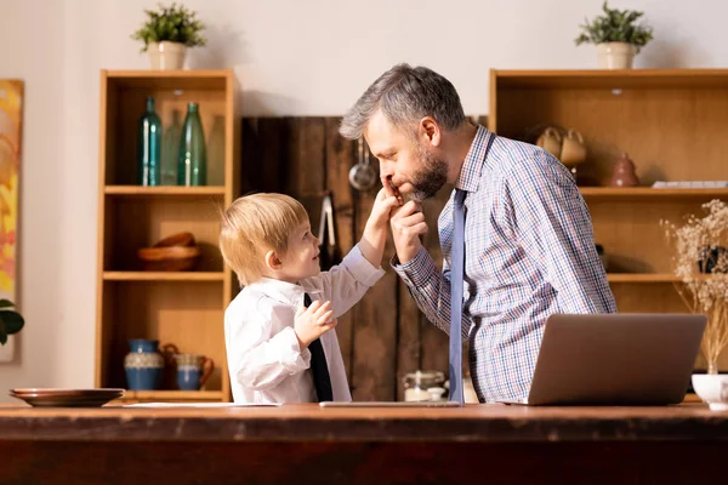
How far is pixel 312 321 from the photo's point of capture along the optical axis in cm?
209

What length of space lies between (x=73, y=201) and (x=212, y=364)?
95 cm

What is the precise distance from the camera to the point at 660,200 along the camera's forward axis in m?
4.52

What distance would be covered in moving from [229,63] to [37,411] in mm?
3363

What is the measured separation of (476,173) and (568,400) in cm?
89

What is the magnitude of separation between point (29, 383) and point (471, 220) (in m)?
2.83

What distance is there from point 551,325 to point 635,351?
167 mm

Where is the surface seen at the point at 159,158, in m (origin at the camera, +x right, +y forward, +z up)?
(-0.86, 4.54, 0.35)

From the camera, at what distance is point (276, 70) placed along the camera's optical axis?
4.66m

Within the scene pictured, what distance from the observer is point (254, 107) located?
15.3 feet

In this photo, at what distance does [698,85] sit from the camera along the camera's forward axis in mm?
4496

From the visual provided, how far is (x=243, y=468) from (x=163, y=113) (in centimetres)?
342

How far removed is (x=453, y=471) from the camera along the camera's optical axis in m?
1.46

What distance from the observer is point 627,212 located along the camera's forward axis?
4559 mm

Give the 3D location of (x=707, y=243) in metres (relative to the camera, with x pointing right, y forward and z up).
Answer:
(1.40, 4.39, 0.00)

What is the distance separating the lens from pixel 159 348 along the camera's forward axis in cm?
462

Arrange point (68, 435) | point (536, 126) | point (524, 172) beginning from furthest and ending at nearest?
point (536, 126) → point (524, 172) → point (68, 435)

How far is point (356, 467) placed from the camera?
1438 mm

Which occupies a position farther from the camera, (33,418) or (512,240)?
(512,240)

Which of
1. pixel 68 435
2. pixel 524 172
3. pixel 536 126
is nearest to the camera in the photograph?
pixel 68 435

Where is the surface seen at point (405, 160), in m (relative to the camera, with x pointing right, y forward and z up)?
(0.10, 2.56, 0.19)

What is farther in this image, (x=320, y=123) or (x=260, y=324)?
(x=320, y=123)

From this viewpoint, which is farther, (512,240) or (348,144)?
(348,144)
